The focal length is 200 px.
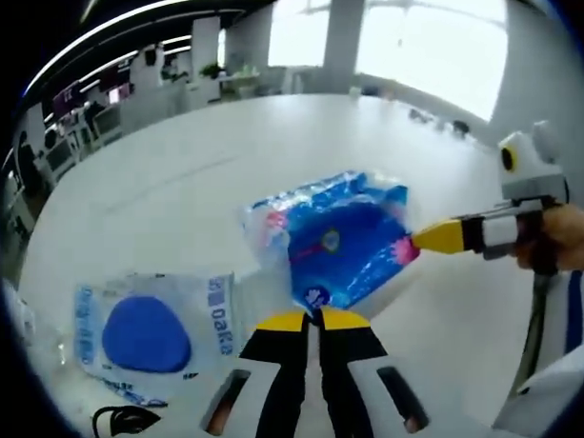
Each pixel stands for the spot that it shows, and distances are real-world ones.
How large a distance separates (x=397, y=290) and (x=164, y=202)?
0.34 m

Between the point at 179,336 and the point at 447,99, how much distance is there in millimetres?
2399

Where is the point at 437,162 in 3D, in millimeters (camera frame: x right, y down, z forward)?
(385, -155, 423)

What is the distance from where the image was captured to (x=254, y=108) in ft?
2.21

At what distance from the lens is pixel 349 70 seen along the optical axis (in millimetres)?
2082

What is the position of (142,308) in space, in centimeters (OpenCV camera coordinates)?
(-14.3, 8.2, 13.9)

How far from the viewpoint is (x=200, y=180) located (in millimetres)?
311

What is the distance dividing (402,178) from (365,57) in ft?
8.25

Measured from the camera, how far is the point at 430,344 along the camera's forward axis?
132 mm

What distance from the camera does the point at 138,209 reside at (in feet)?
0.85

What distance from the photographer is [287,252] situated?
126 millimetres

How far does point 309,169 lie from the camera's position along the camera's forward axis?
13.28 inches

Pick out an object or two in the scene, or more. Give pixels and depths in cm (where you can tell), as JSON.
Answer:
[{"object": "black cable", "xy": [125, 422]}, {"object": "shiny blue plastic packet", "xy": [339, 238], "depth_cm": 14.3}, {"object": "white table", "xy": [182, 169], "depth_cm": 34.0}]

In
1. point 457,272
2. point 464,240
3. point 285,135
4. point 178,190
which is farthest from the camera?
point 285,135

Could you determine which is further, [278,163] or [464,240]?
[278,163]

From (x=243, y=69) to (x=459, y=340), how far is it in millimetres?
3849

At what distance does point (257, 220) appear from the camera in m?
0.14

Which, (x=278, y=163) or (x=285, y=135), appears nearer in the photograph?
(x=278, y=163)
